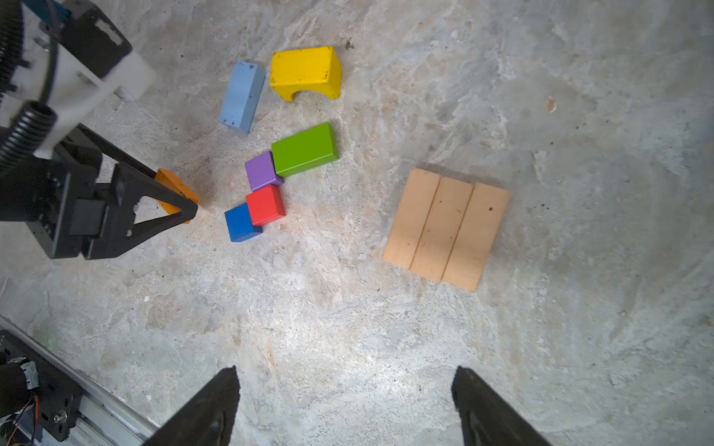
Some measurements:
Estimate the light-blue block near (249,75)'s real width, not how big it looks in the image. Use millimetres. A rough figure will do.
32 mm
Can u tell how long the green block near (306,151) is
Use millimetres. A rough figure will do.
62 mm
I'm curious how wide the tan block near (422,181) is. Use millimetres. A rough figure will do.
24 mm
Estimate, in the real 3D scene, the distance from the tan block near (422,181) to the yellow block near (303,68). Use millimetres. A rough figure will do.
138 mm
